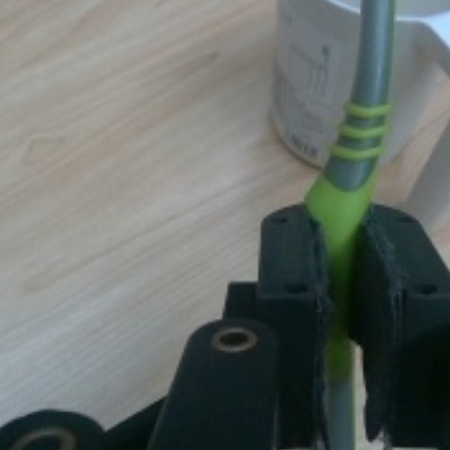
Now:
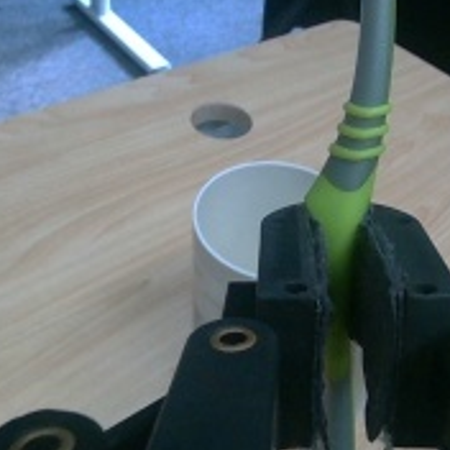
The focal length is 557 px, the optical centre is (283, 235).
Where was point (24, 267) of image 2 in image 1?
[80, 36]
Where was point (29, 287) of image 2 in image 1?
[88, 58]
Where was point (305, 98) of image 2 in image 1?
out of view
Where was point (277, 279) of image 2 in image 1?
on the gripper
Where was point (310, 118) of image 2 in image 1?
out of view
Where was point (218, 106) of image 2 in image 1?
out of view
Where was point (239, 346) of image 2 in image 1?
on the gripper
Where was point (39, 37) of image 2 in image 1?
out of view
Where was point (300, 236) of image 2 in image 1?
on the gripper
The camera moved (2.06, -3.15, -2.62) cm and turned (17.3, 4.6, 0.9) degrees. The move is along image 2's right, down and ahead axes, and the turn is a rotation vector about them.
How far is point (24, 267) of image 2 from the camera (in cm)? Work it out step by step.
Same point in image 1: (80, 36)
Lens distortion: small
Corrected for the turn = (80, 36) rotated by (-17.3, -4.6, -0.9) degrees = (39, 212)
Parallax in y = 212 - 267 = -55 px
Pixels from centre = 212 - 235 = -23 px
Depth = (focal length × move down - pixels from centre × move ahead) / parallax = (557 × (-3.15) - (-23) × (-2.62)) / (-55) = (-1754.55 - 60.26) / (-55) = -1814.81 / (-55) = 33.0 cm
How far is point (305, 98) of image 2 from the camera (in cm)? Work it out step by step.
Same point in image 1: out of view, so can't triangulate
Estimated depth ≈ 49.3 cm
